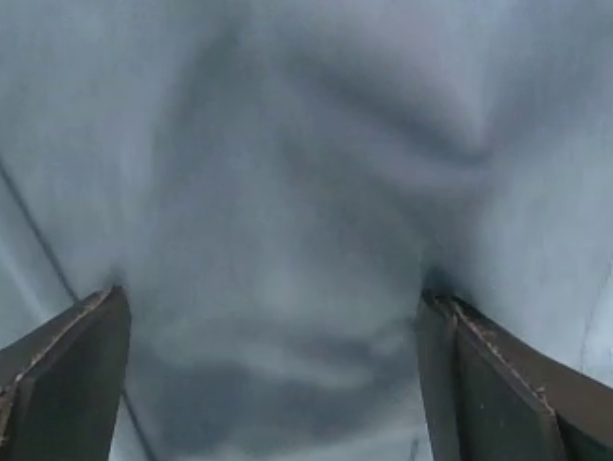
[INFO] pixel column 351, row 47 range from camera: 0.14 m.
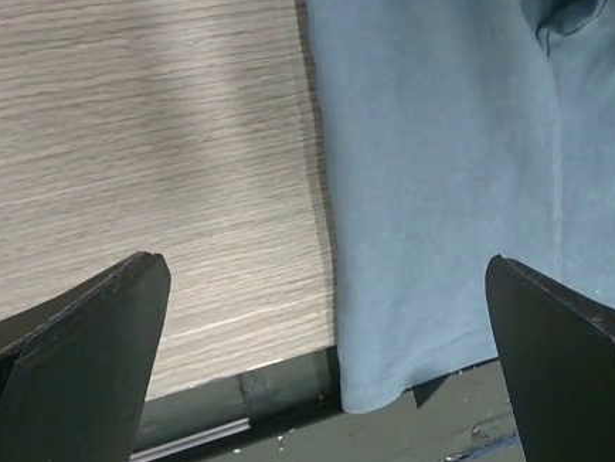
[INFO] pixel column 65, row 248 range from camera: 0.23 m.
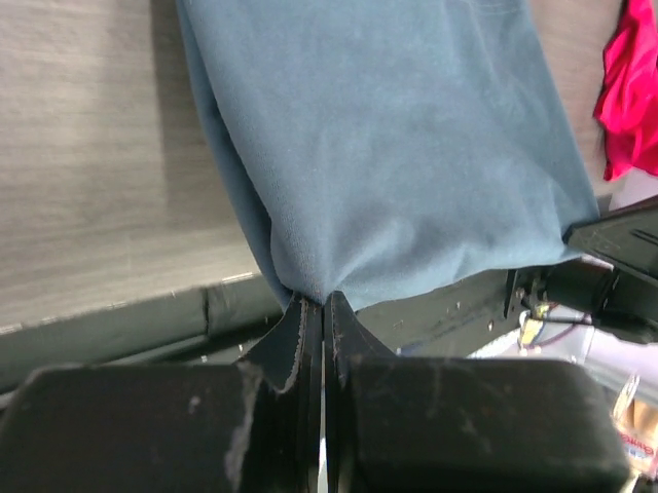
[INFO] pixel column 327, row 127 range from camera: 0.20 m.
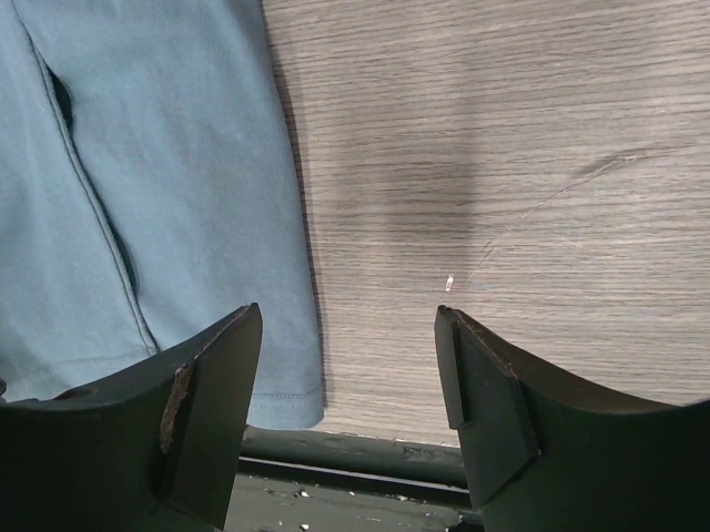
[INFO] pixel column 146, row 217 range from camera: 0.22 m.
